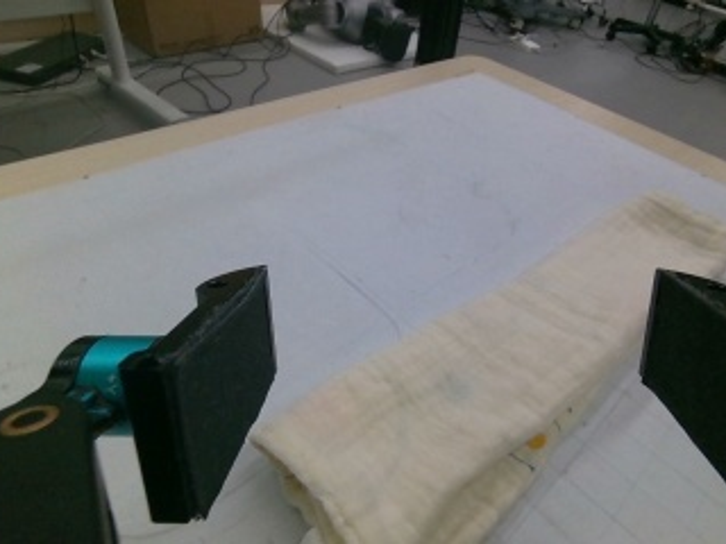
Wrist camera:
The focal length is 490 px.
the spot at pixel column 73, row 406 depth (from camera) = 6.6 cm
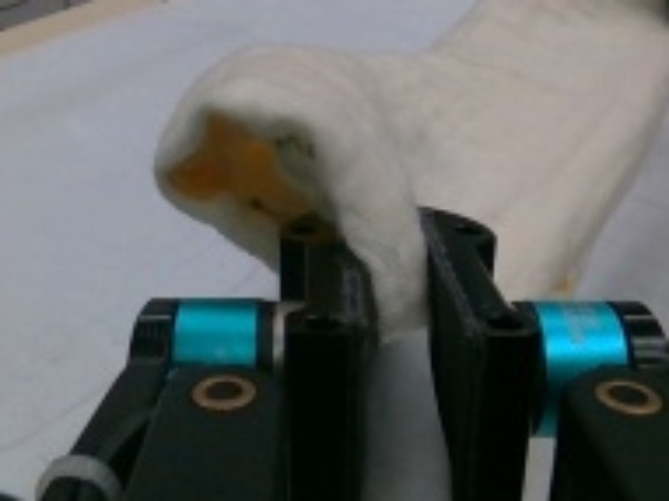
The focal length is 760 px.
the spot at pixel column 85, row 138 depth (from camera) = 35.5 cm
